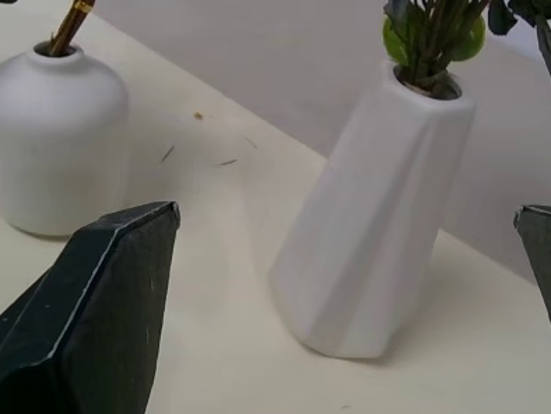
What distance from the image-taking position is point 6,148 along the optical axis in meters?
0.275

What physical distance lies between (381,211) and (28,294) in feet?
0.604

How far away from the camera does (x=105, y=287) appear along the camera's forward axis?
70mm

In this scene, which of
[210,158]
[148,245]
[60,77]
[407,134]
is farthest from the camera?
[210,158]

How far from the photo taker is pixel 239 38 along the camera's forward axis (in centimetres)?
55.4

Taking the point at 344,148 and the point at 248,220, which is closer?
the point at 344,148

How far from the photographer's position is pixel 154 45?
50.4 cm

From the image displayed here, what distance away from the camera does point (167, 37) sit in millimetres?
522

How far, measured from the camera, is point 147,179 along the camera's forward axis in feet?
1.196

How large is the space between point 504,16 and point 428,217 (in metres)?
0.093

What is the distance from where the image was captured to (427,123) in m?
0.213

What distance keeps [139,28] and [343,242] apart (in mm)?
369

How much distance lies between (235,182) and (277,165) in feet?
0.132

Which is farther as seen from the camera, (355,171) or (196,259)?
(196,259)

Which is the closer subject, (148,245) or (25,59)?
(148,245)

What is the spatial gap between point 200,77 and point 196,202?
0.541 feet

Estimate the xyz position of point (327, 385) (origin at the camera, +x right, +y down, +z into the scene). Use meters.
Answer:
(0.026, 0.088, 0.279)

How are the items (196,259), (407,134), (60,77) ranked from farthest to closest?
(196,259)
(60,77)
(407,134)

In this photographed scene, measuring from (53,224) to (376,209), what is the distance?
0.569 ft

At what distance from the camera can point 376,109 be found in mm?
226

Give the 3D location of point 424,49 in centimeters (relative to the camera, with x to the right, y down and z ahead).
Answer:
(6.1, -6.4, 21.9)

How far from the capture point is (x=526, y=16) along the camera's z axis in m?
0.226

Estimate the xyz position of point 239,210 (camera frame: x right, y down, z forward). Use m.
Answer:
(-0.023, 0.002, 0.362)
